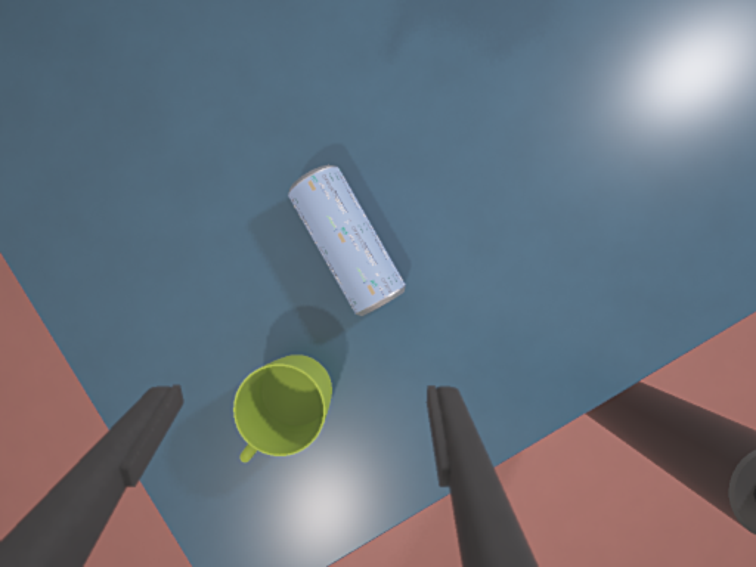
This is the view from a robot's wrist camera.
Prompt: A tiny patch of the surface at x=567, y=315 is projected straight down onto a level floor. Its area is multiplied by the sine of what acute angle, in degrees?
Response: about 90°

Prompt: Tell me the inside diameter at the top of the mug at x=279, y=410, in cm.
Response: about 7.5 cm

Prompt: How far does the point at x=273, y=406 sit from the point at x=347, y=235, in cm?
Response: about 18.7 cm

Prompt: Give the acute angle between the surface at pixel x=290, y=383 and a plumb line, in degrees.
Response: about 90°

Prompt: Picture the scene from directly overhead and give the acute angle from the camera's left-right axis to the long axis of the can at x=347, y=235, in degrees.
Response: about 60°

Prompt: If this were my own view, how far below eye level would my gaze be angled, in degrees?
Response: about 88°

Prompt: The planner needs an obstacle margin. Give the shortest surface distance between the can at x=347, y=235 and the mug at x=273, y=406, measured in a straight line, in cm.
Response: about 6.1 cm

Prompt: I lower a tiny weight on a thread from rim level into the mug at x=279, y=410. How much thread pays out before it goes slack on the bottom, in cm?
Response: about 6.6 cm

